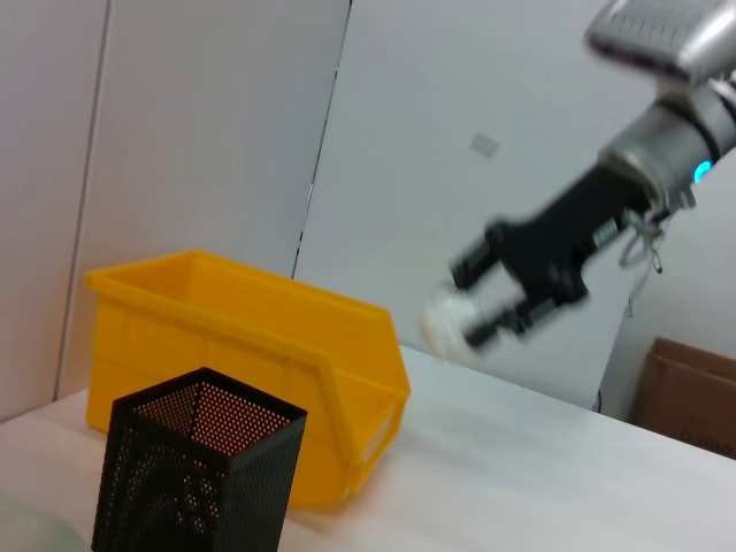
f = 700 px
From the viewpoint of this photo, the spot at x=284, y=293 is 579 mm away.
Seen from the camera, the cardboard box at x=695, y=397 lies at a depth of 2455 mm.
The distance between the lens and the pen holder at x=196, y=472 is 318 mm.
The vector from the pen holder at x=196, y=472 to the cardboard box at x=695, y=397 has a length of 2489 mm.
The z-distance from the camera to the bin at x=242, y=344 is 454 mm.
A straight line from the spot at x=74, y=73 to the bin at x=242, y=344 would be 211 mm long.
